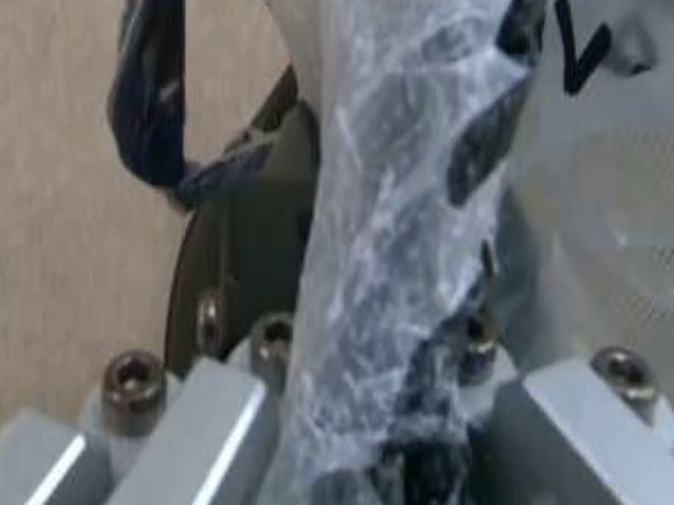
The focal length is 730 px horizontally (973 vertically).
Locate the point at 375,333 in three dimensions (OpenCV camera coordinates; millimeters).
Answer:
(5, 7, 93)

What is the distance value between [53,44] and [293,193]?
1.086 ft

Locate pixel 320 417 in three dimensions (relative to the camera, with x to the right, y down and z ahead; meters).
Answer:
(-0.002, 0.015, 0.093)

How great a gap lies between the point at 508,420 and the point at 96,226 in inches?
13.46

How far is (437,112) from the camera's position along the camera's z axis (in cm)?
8.9

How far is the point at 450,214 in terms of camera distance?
0.092 m

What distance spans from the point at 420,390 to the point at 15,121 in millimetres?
365

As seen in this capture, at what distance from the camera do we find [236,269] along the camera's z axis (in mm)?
130

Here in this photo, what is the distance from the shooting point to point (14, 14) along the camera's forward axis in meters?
0.406

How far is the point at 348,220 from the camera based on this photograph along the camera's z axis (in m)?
0.091

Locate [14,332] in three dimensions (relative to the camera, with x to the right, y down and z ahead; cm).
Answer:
(-17.3, 3.2, 37.7)

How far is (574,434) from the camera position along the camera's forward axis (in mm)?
88

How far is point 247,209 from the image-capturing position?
0.134m

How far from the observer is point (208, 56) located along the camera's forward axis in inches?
17.39

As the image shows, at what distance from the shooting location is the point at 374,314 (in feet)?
0.303
